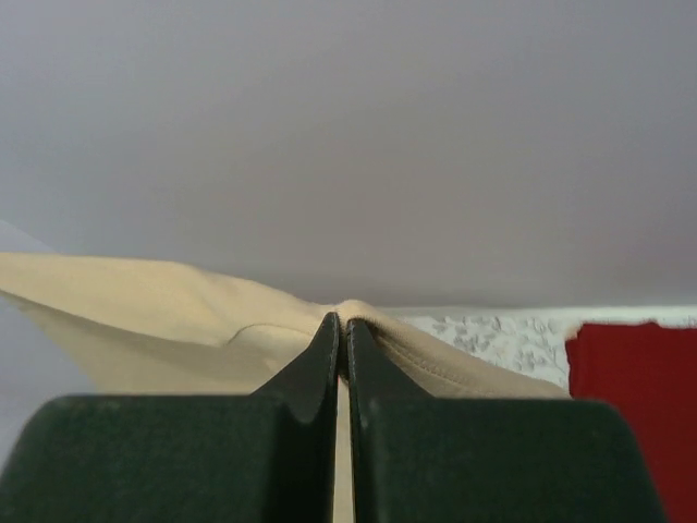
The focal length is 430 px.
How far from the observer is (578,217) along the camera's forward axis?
0.412m

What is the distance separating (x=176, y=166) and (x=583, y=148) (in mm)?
437

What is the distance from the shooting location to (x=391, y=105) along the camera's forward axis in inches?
14.09

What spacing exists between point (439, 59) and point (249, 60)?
159 mm

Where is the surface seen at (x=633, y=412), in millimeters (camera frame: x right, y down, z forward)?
(278, 143, 413)

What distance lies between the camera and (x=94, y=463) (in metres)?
0.031

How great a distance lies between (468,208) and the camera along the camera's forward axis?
1.455ft

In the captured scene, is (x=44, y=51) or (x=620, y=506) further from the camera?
(x=44, y=51)

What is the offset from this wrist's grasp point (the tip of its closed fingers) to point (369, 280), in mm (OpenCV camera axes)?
(32, 2, 483)

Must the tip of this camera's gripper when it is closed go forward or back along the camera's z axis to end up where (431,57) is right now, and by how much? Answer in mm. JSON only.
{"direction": "forward", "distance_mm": 162}

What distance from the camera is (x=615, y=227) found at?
16.16 inches

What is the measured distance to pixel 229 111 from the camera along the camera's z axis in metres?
0.416

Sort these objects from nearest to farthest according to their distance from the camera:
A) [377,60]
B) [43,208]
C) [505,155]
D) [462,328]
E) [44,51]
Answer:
[377,60] < [505,155] < [44,51] < [462,328] < [43,208]

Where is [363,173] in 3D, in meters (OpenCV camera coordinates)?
(0.015, -0.095, 0.440)

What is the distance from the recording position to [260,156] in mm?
461

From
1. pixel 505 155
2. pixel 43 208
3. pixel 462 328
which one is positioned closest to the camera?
pixel 505 155

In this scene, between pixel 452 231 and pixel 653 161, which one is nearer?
pixel 653 161

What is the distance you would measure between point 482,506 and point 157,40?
44.0cm

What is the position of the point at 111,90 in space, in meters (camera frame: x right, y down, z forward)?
(-0.246, -0.182, 0.439)

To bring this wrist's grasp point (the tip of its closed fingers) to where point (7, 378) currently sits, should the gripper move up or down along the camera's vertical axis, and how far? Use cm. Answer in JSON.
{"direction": "down", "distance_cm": 18.6}

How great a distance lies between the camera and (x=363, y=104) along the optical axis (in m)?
0.365

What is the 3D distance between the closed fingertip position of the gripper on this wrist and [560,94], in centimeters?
26.7

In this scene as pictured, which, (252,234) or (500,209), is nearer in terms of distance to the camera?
(500,209)

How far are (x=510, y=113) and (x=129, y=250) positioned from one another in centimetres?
69.0

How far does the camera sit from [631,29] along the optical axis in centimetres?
26.2

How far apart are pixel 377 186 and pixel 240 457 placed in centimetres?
43.4

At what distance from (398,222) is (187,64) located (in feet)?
0.873
